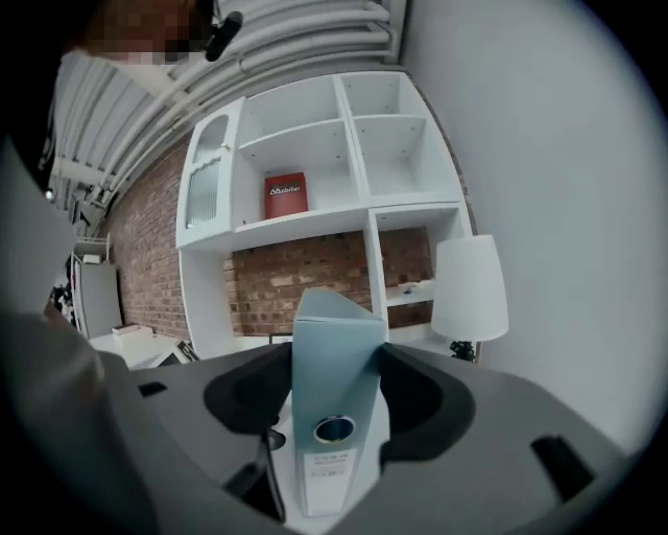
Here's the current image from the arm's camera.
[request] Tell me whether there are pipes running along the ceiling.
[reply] Yes, pipes run along the ceiling.
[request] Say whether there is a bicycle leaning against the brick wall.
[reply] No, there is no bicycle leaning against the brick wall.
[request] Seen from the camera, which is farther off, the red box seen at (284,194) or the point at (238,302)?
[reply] point at (238,302)
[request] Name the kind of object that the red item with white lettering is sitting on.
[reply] A white shelf
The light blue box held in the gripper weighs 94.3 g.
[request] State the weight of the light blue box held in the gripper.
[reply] The light blue box weighs 94.3 g.
